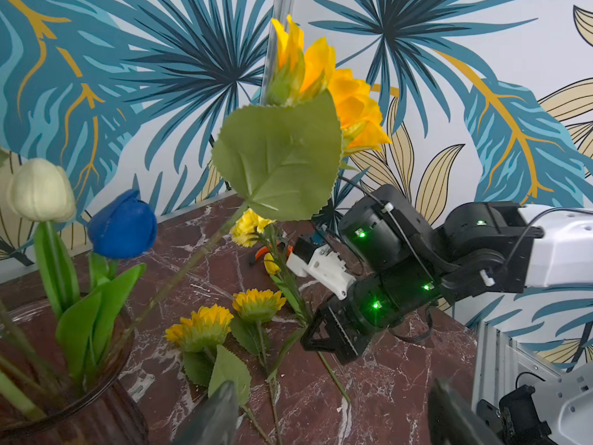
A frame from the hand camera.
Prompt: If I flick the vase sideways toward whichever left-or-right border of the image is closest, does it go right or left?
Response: Left

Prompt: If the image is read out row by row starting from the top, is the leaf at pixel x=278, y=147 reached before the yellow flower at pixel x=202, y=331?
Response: Yes

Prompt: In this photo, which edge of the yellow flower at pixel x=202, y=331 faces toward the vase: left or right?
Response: Left

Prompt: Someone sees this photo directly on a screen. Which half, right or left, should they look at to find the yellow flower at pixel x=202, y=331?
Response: Left

